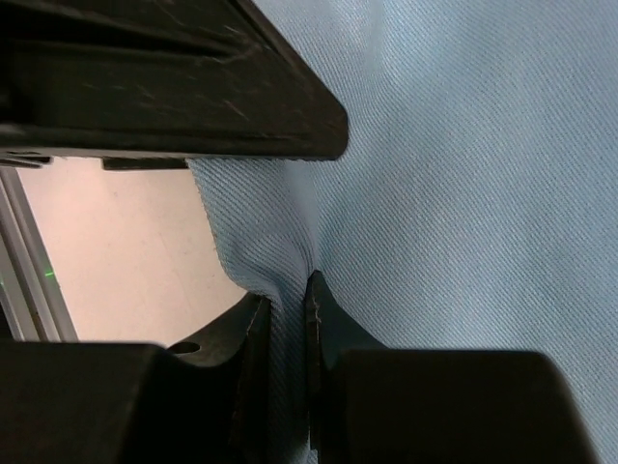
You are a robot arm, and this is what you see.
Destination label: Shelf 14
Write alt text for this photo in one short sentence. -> Black gripper fingers pinch a light blue cloth in front of a pale surface.
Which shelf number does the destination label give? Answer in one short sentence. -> The label gives shelf 14.
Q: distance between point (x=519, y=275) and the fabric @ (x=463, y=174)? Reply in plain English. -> Going straight from point (x=519, y=275) to the fabric @ (x=463, y=174) covers 4.6 centimeters.
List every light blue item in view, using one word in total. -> Cloth
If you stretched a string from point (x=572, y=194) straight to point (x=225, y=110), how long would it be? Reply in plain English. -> Going straight from point (x=572, y=194) to point (x=225, y=110) covers 13.5 centimeters.
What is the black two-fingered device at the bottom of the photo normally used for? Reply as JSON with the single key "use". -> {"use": "gripping and holding objects"}
